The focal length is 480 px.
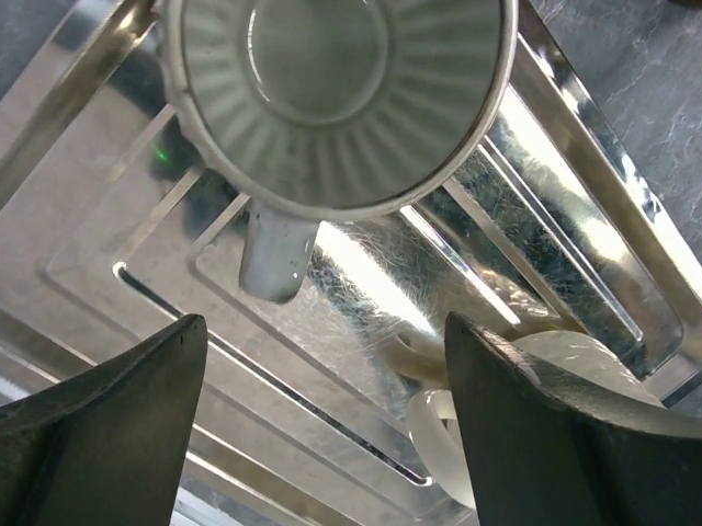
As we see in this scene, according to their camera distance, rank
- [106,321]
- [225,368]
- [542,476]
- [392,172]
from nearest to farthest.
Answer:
1. [542,476]
2. [392,172]
3. [106,321]
4. [225,368]

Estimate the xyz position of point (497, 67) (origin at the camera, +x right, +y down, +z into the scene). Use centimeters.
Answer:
(3.7, -5.0, 12.1)

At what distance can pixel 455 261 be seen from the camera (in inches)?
9.12

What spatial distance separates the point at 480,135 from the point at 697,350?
248 millimetres

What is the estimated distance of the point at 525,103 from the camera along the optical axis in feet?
0.68

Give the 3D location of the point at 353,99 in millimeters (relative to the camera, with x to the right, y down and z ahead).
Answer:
(1, -66, 191)

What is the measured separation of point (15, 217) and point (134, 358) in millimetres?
125

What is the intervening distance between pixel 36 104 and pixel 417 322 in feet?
0.61

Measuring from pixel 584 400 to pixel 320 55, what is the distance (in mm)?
154

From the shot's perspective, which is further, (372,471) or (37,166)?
(372,471)

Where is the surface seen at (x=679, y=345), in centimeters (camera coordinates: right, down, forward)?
(19.1, 4.8, 28.2)

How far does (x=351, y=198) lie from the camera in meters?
0.13

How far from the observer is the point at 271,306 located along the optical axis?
0.728 feet

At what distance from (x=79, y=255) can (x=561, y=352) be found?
231mm

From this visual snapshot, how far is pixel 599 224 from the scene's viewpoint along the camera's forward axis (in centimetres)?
23.8

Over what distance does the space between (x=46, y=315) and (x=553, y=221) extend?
0.782 feet

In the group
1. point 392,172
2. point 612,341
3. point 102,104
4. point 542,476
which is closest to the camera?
point 542,476

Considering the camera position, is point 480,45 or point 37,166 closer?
point 480,45

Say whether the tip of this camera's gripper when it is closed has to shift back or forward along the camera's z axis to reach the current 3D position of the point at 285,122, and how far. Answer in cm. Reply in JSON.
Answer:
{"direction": "forward", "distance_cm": 3.6}

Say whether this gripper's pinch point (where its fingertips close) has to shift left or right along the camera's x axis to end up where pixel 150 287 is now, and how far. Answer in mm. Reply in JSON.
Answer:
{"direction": "left", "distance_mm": 81}

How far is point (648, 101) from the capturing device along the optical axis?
21.8cm

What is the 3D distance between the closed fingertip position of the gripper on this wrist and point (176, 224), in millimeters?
90

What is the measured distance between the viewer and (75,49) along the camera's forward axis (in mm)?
160

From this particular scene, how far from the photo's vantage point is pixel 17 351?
7.94 inches

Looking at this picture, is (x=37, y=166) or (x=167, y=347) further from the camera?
(x=37, y=166)

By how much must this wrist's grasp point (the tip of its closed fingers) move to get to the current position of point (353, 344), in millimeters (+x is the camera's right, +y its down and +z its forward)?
(10, 22, 90)

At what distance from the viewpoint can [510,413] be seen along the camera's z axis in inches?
3.80
